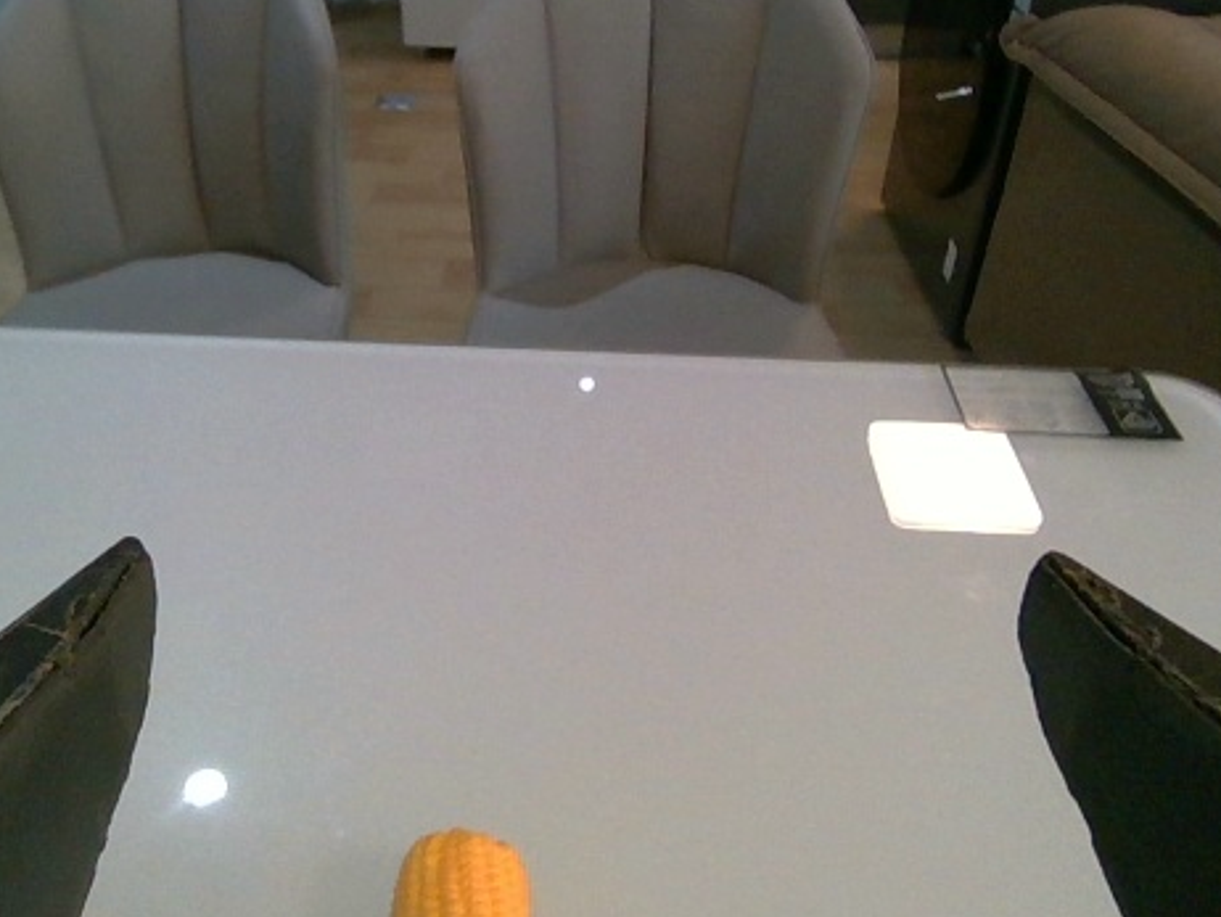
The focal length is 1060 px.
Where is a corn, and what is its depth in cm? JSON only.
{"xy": [461, 905], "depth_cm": 35.8}
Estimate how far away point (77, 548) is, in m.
0.607
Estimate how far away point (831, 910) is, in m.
0.420
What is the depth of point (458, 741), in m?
0.490
